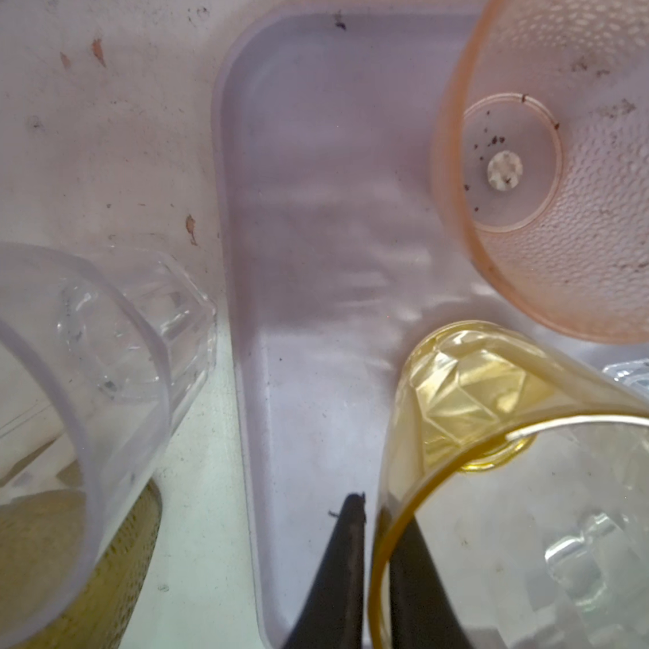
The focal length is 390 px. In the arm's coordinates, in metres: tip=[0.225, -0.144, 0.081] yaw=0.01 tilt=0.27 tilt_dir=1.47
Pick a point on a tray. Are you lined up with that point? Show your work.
Tray: pixel (349, 274)
Going straight down, the gripper lands at: (364, 393)
Gap right in the picture ≈ -0.006 m
Gap up in the picture ≈ 0.048 m
Picture right, in the arm's axes = (cos(yaw), sin(yaw)) = (cos(0.01), sin(0.01)) = (1.000, 0.010)
Picture up, in the arm's axes = (-sin(yaw), cos(yaw)) = (-0.010, 1.000)
Move = gap right × picture right + gap up × picture up = -0.006 × (1.000, 0.010) + 0.048 × (-0.010, 1.000) = (-0.006, 0.048) m
Target = tip + move = (0.225, -0.144) + (-0.006, 0.048) = (0.219, -0.096) m
Distance to move = √((-0.006)² + 0.048²) = 0.048 m
Lined up (within 0.02 m)? 0.048 ≥ 0.02, so no
